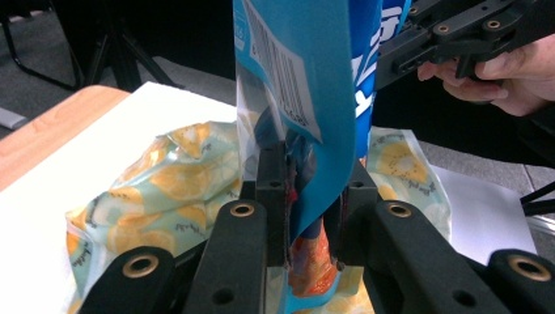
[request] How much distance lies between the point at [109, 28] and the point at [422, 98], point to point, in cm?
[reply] about 122.9 centimetres
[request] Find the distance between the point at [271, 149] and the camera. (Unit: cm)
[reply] about 10.2 centimetres
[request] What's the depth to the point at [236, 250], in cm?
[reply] about 6.0 centimetres
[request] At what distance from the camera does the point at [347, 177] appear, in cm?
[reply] about 7.0 centimetres
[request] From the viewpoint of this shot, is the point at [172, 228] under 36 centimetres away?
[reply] yep
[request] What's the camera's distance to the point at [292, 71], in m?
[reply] about 0.066 metres
